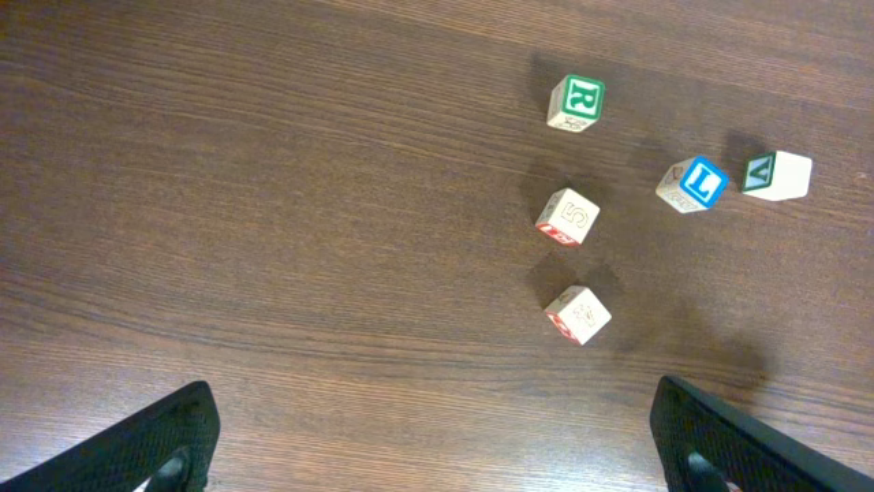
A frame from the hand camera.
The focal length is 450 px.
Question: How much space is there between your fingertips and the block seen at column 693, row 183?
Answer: 0.318 metres.

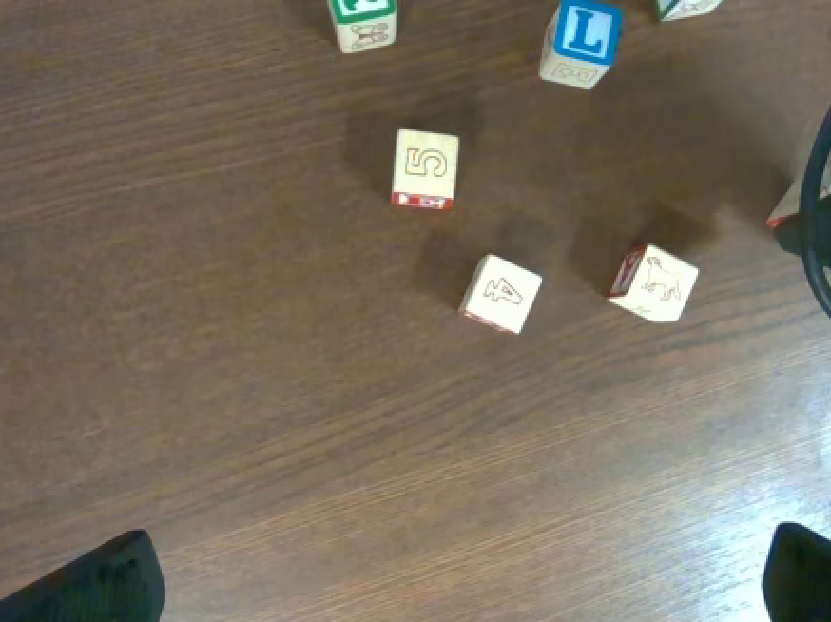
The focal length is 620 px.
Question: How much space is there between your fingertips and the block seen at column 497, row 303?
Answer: 0.215 metres.

